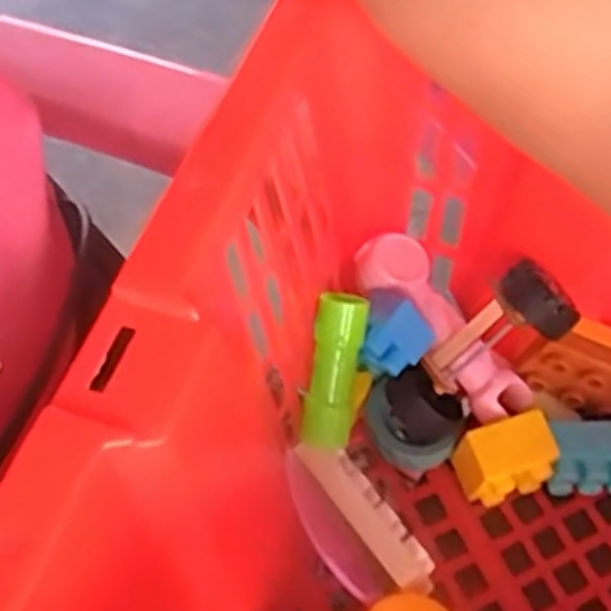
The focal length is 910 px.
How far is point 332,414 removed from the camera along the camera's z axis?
0.34m

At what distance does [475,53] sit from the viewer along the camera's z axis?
0.769ft

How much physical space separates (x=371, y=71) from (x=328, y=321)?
92 mm

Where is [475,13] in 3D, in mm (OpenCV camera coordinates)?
(45, -77, 229)

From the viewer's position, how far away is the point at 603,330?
35.4 centimetres

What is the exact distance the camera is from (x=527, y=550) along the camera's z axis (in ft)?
1.17

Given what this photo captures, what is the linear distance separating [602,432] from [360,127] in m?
0.15

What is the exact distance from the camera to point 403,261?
364 millimetres

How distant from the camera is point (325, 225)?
1.085 ft

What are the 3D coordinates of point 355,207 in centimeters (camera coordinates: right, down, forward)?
(1.9, -3.8, 34.4)

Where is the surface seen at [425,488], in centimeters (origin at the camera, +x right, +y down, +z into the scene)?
(4.8, 7.2, 36.6)

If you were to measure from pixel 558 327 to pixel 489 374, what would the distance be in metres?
0.04

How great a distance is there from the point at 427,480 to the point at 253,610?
0.09 m

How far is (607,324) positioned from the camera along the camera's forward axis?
1.169ft

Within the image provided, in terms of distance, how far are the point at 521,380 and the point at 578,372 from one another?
2.3 cm

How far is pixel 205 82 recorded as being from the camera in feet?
1.39

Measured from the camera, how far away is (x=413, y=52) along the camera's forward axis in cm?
25.9
